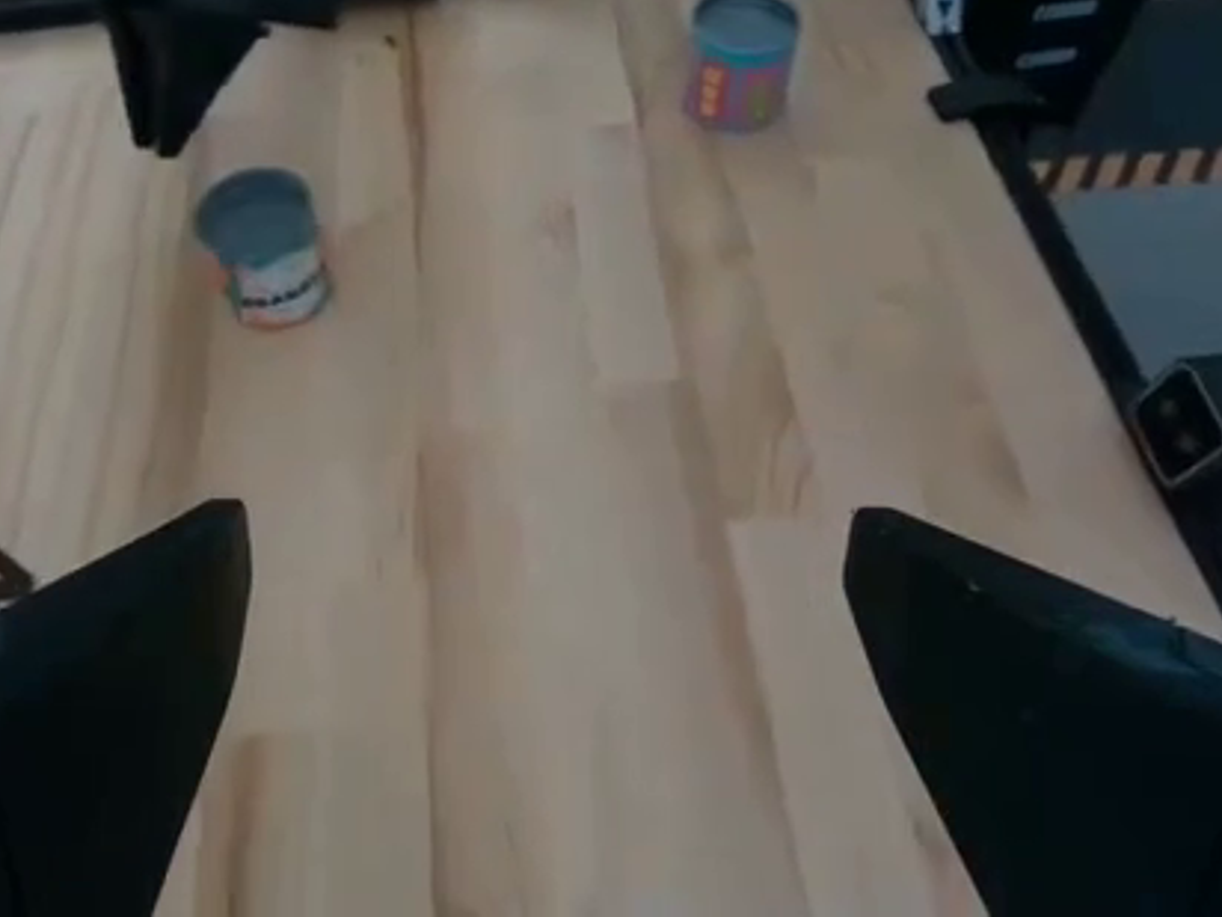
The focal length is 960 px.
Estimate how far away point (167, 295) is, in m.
0.541
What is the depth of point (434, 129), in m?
0.602
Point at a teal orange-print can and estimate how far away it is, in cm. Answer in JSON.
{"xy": [742, 16], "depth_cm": 55.8}
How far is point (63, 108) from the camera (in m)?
0.639
